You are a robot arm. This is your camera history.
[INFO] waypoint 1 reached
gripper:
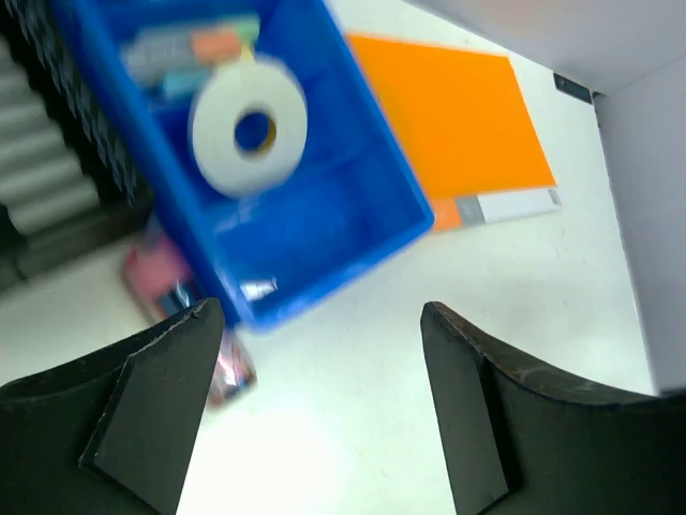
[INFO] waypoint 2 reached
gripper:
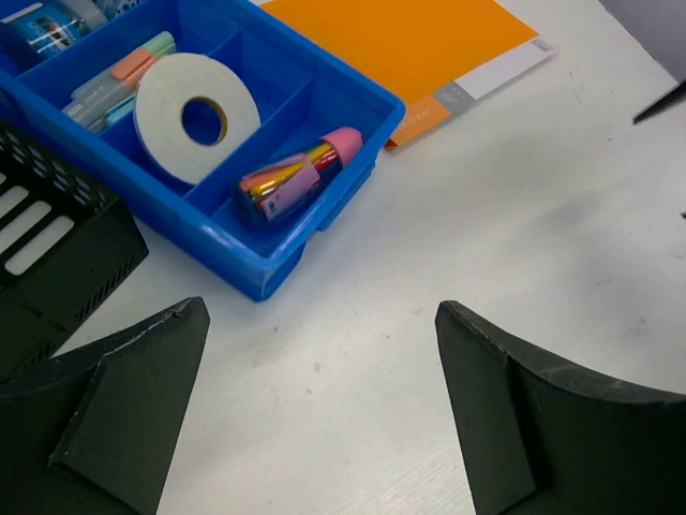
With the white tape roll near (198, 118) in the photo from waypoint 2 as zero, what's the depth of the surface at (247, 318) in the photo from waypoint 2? Approx. -0.062 m
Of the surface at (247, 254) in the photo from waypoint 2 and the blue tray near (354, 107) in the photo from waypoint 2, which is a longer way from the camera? The blue tray near (354, 107) in the photo from waypoint 2
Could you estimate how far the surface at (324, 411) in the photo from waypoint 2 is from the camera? Approx. 0.322 m
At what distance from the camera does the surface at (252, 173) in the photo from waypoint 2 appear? Approx. 0.345 m
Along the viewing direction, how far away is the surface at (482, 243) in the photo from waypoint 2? Approx. 0.415 m
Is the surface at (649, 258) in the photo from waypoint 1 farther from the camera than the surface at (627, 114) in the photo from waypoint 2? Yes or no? Yes
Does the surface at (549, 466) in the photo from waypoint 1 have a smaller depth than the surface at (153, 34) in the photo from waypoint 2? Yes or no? Yes
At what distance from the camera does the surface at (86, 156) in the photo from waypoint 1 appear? Approx. 0.297 m
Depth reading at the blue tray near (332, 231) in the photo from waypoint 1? Approx. 0.395 m
